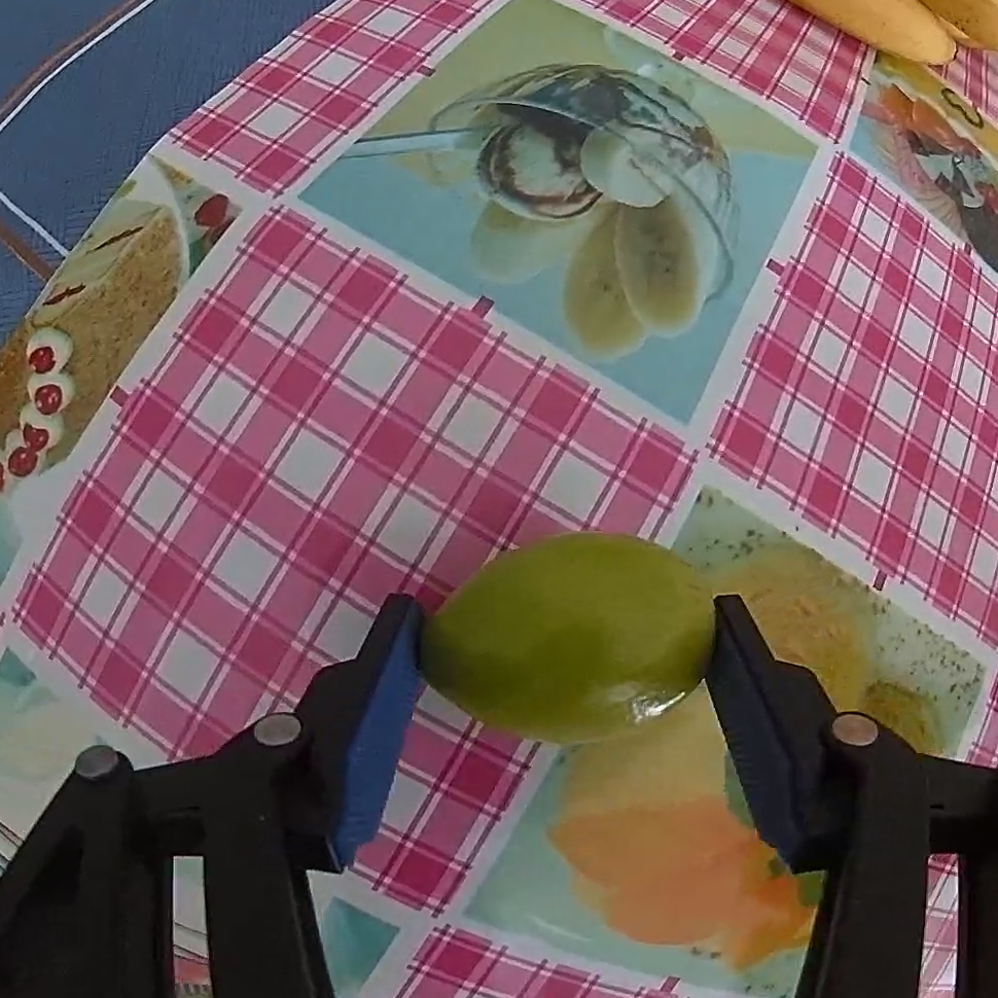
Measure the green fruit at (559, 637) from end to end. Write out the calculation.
Physical size ≈ 5.0 cm
Endpoints: (423, 637), (712, 637)
Size in pixels = 712 - 423 = 289 px
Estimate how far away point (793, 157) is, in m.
0.179
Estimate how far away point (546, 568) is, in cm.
10.4
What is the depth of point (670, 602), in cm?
10.4
